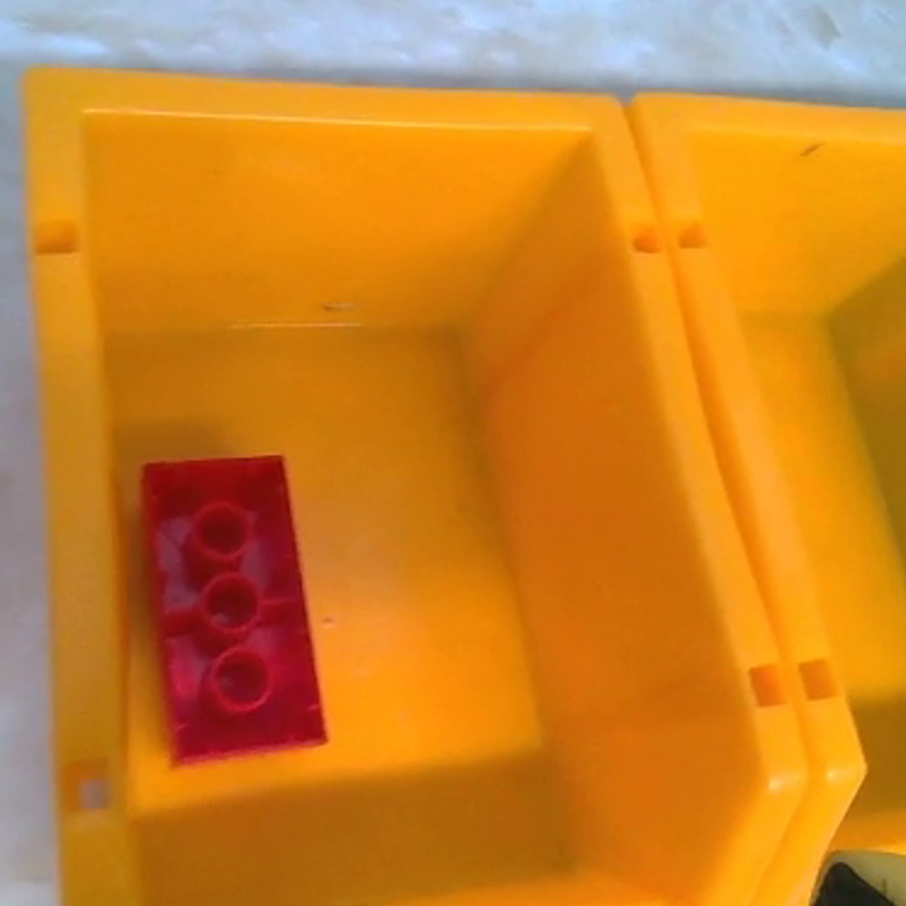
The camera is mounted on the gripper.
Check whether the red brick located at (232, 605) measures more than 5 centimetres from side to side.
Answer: no
